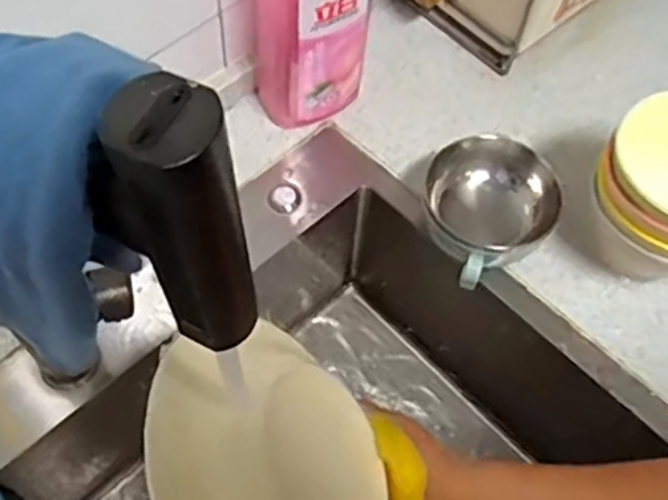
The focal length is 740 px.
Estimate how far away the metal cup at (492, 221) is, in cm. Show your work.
Opposite edges: (431, 238), (549, 165)
Actual size ≈ 11.6 cm
Size in the image = sqrt((549 - 431)^2 + (238 - 165)^2) = 139 px
Distance from the camera = focal length * actual size / size in the image = 740 * 11.6 / 139 = 61.8 cm
